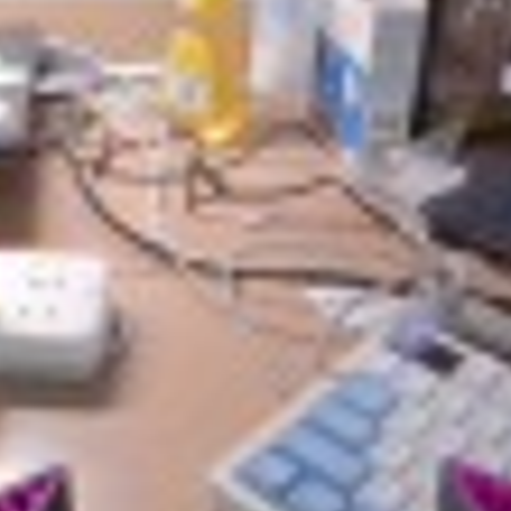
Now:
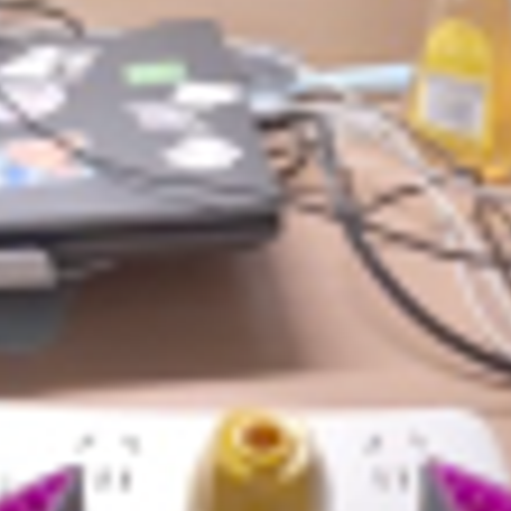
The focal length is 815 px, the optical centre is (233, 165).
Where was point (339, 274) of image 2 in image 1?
[78, 194]
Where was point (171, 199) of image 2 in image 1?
out of view
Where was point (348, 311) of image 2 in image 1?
[74, 215]
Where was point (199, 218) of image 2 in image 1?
out of view
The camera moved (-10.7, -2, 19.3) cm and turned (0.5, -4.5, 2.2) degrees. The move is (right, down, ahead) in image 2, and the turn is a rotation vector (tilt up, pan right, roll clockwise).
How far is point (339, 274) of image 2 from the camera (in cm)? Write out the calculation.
In image 1: (78, 194)
Lens distortion: small
With the camera's turn undone = (78, 194) rotated by (-0.5, 4.5, -2.2) degrees = (145, 205)
Shift in x = 145 − 339 = -194 px
Pixels from centre = 145 − 233 = -88 px
Depth = (focal length × move right − pixels from centre × move ahead) ÷ shift = (815 × (-10.7) − (-88) × 19.3) ÷ (-194) = (-8720.5 − (-1698.4)) ÷ (-194) = -7022.1 ÷ (-194) = 36.2 cm
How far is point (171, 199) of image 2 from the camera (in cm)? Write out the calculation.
In image 1: out of view, so can't triangulate
Depth by eye ≈ 29.4 cm
